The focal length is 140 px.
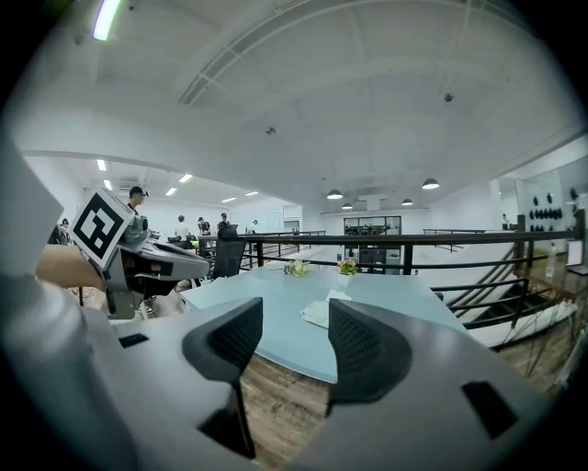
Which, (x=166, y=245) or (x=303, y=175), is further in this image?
(x=303, y=175)

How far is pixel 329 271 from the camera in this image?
98.2 cm

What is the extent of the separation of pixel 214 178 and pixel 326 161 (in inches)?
124.74

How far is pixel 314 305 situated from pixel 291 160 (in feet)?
13.704

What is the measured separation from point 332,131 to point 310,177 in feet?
7.211

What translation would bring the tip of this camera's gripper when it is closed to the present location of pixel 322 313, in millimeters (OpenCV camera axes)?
(103, 218, 325)

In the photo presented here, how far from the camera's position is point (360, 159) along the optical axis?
3756 mm

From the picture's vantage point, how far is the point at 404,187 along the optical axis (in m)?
4.737

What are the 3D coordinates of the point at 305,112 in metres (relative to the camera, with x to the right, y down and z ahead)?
(0.215, -2.409, 2.258)

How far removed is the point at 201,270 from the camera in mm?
176

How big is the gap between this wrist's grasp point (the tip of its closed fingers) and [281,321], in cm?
41.6

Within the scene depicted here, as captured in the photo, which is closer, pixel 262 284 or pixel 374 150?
pixel 262 284

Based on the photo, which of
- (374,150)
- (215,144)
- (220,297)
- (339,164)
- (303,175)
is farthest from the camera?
(303,175)

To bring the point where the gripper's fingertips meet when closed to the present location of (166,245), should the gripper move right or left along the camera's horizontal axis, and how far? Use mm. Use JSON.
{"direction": "left", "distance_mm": 195}

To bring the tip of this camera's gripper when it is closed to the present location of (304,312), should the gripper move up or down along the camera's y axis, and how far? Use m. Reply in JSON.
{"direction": "down", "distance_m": 0.226}

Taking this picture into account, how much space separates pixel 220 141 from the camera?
2329 millimetres

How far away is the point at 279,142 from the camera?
307.9 centimetres

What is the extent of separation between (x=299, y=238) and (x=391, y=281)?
799mm

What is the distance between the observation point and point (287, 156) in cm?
369.8

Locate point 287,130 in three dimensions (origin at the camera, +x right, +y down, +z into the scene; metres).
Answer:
(-0.170, -2.320, 2.704)

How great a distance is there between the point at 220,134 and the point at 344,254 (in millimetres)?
7325

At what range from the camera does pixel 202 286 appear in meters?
0.704

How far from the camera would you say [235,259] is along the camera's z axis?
140.2 cm

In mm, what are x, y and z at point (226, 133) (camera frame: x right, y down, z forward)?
(-1403, -2051, 2336)

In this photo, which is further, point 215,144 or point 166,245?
point 215,144

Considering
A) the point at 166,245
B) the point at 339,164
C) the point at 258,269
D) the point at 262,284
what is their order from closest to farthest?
the point at 166,245, the point at 262,284, the point at 258,269, the point at 339,164

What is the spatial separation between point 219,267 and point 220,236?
35.9 centimetres
